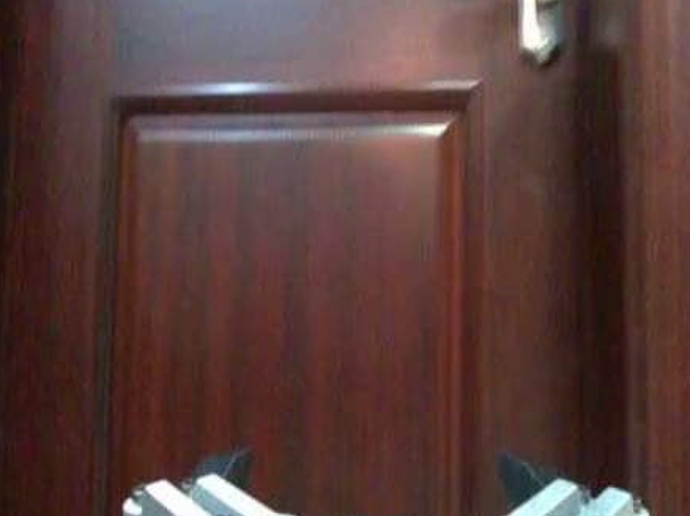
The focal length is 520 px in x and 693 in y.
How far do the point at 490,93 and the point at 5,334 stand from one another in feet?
1.968

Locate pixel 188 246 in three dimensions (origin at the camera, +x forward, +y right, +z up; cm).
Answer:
(60.2, -18.3, 1.0)

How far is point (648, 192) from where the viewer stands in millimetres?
464

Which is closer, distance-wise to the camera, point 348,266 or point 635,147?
point 635,147

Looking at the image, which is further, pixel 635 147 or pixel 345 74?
pixel 345 74

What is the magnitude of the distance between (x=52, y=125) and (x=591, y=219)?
0.625 m

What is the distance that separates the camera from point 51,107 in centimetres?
62.7

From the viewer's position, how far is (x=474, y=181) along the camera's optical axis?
1.905ft

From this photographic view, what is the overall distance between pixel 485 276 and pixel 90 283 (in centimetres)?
45.7

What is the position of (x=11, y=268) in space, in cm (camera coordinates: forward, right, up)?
(60.9, -39.5, -0.9)

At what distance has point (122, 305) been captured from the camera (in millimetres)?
600

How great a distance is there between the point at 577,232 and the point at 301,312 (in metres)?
0.313

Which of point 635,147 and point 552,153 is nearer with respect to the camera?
point 635,147

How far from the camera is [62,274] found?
606mm

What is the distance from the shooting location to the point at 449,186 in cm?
58.4

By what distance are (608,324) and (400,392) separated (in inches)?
8.64

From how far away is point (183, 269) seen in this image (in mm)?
600

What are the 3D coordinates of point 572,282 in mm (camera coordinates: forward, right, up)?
(561, 249, -20)

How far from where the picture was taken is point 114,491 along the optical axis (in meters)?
0.583

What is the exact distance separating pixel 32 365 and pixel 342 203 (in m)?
0.390

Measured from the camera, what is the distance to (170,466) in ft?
1.910
